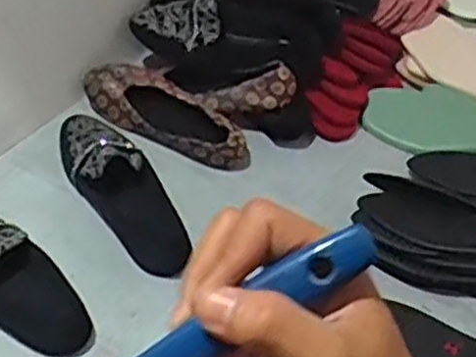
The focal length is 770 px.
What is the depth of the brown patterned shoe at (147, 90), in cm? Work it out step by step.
Edge pixels: (83, 79), (249, 151)
True span across the line of sight ≈ 22.7 cm
Apparent span = √((249 - 83)² + (151 - 79)²) = 181 px
Depth = focal length · true span / apparent span = 770 · 22.7 / 181 = 96.6 cm
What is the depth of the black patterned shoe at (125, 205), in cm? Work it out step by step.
Edge pixels: (66, 118), (185, 264)
True span across the line of sight ≈ 21.5 cm
Apparent span = √((185 - 66)² + (264 - 118)²) = 188 px
Depth = focal length · true span / apparent span = 770 · 21.5 / 188 = 88.1 cm
